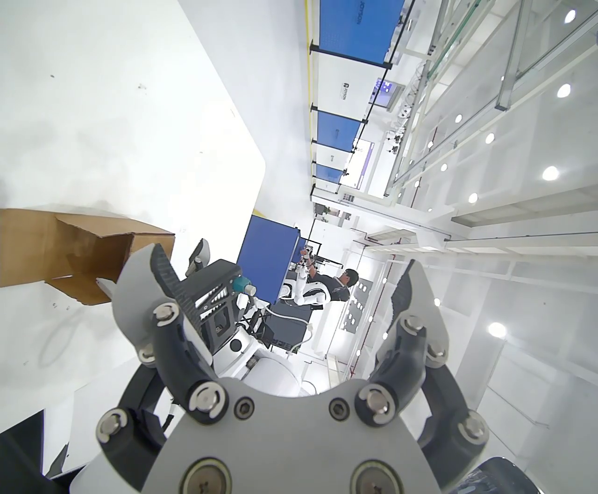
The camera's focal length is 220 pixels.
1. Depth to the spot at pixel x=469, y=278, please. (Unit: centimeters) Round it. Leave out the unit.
803
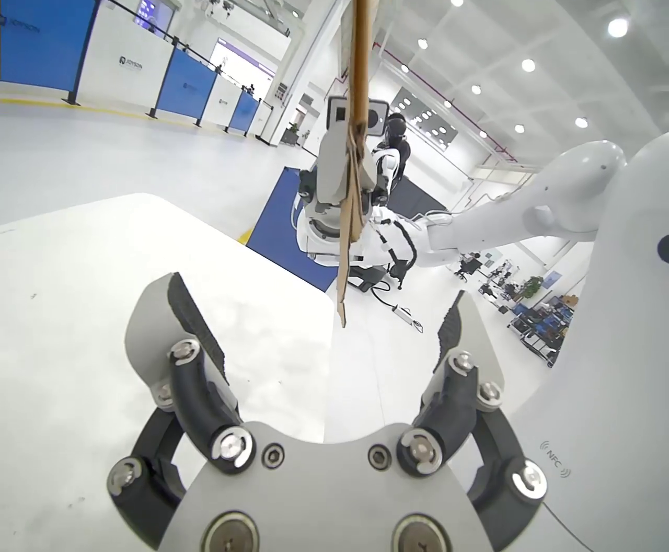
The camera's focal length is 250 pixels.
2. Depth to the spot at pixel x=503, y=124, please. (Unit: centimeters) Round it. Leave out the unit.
723
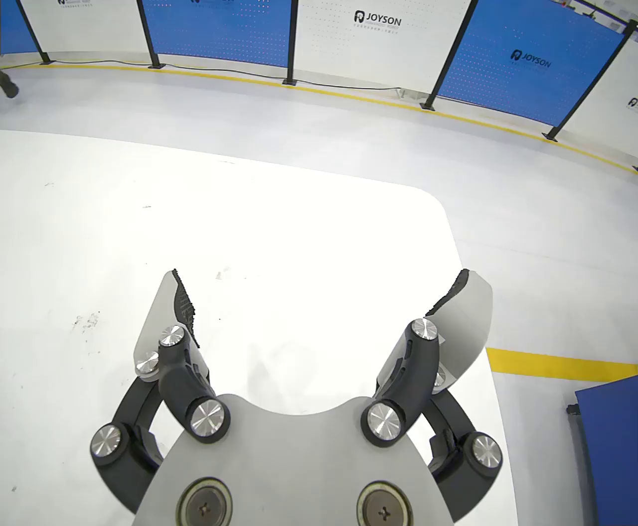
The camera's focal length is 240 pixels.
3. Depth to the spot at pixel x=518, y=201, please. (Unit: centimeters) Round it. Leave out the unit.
157
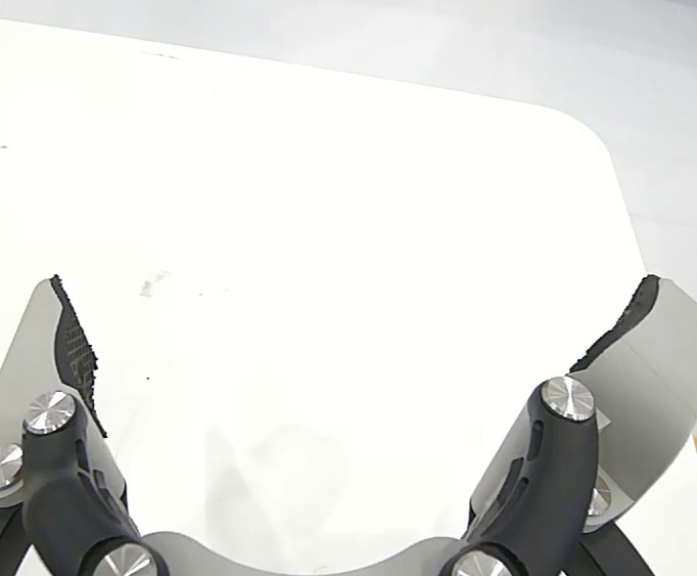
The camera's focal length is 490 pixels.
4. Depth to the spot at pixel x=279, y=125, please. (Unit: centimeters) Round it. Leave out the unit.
34
